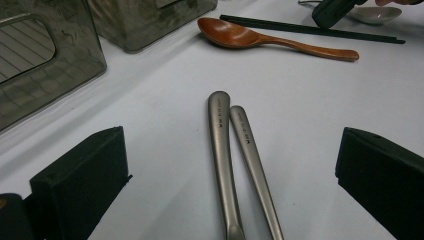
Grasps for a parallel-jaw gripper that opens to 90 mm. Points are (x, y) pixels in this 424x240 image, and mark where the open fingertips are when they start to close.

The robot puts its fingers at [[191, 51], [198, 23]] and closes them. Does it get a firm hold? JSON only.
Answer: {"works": false, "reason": "slips"}

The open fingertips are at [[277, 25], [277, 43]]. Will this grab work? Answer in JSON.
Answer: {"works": false, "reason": "finger_hits_object"}

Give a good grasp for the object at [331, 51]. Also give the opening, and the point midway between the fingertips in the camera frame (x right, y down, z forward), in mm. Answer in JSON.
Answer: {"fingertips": [[275, 35], [278, 58]], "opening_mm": 45, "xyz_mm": [72, -82, 240]}

